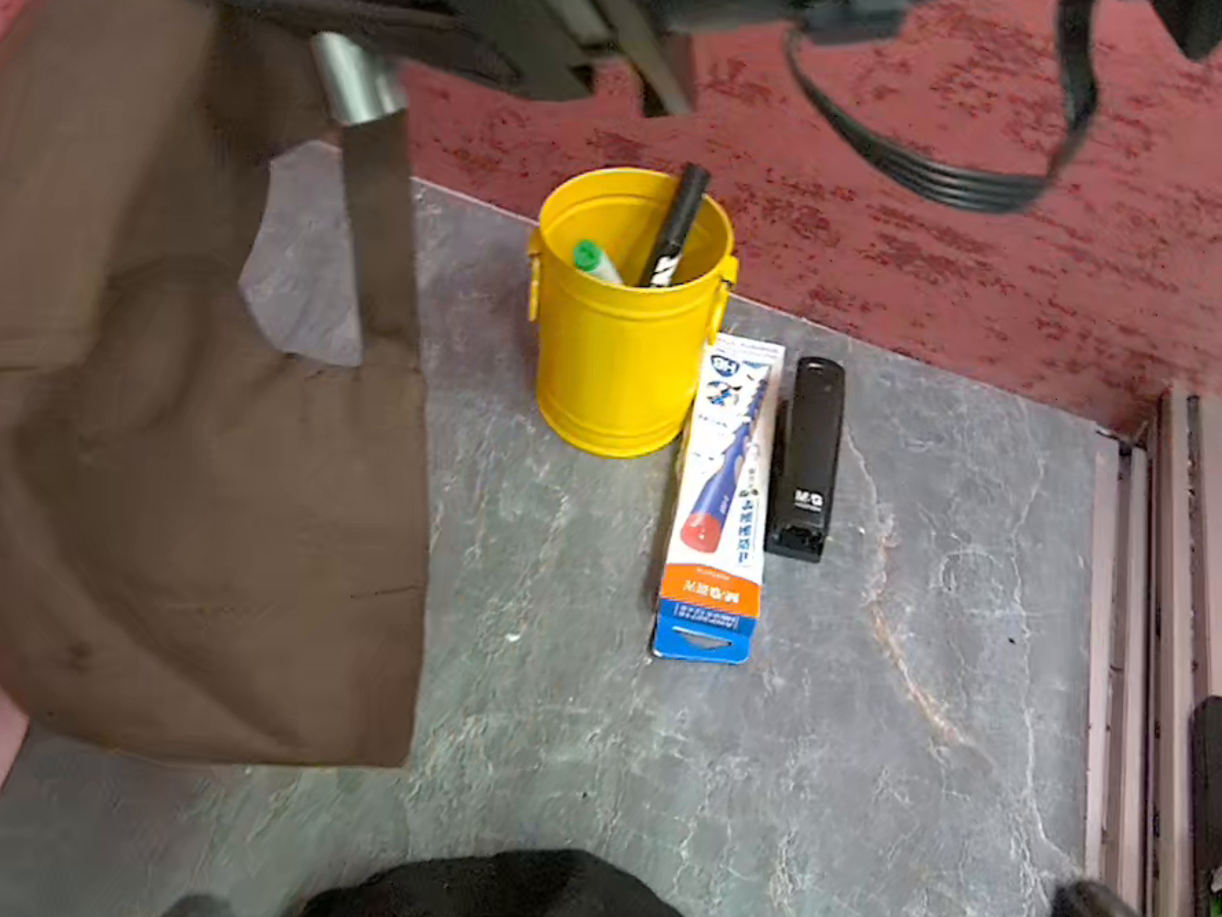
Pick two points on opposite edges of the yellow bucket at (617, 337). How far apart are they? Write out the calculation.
Actual span ≈ 14.4 cm
Edges: (573, 443), (660, 174)
Span in the image = √((660 - 573)² + (443 - 174)²) = 283 px
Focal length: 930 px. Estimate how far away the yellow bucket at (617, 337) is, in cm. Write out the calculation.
Distance from the camera = focal length · actual span / span in the image = 930 · 14.4 / 283 = 47.3 cm
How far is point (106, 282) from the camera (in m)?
0.202
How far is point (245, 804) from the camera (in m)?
0.379
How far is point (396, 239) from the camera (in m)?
0.246
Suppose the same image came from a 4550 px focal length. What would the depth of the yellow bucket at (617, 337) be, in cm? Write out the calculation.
Distance from the camera = focal length · actual span / span in the image = 4550 · 14.4 / 283 = 231.5 cm
